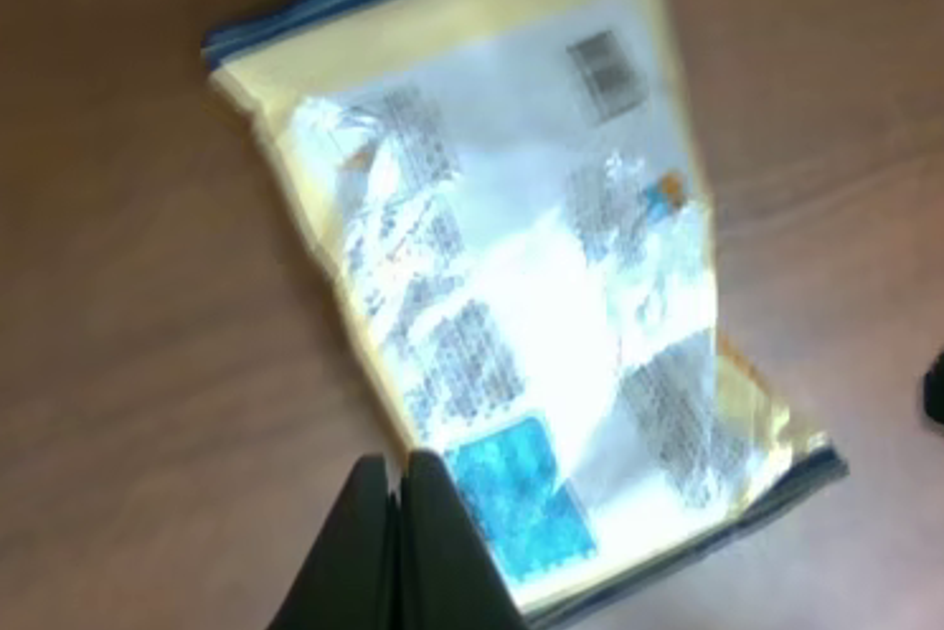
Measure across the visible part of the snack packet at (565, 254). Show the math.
Real size ≈ 11.9 cm
Edge pixels: (353, 340), (709, 196)
Size in pixels = sqrt((709 - 353)^2 + (340 - 196)^2) = 384 px
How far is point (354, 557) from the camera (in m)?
0.07
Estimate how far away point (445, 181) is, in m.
0.23
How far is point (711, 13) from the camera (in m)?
0.33
